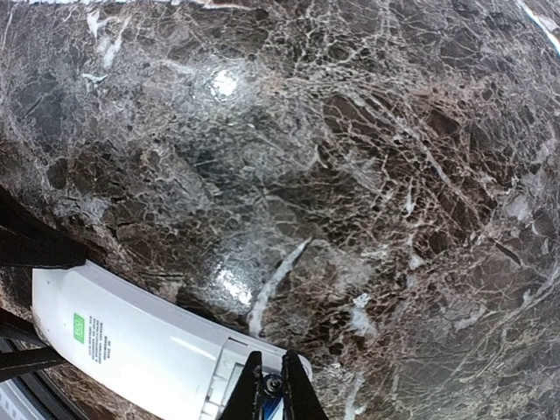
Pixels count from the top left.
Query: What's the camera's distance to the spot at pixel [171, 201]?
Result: 0.115 metres.
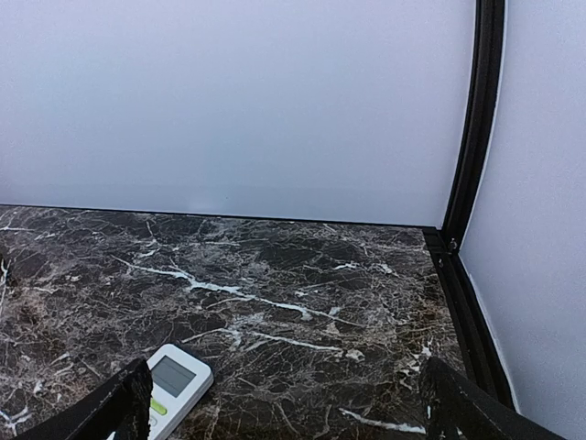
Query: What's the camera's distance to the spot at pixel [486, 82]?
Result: 0.323 metres.
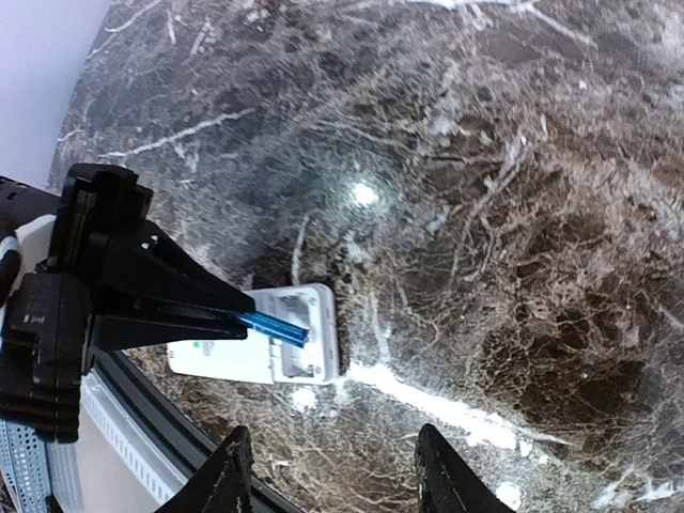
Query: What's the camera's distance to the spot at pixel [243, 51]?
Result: 0.259 metres.
